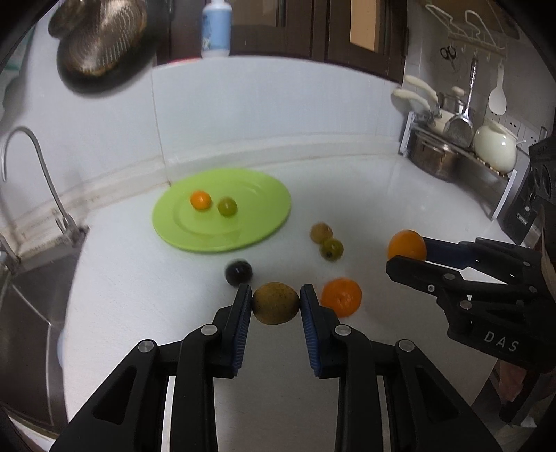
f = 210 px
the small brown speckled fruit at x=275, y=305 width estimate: 2.6 centimetres
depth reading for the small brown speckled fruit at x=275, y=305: 10.6 centimetres
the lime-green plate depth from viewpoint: 34.2 centimetres
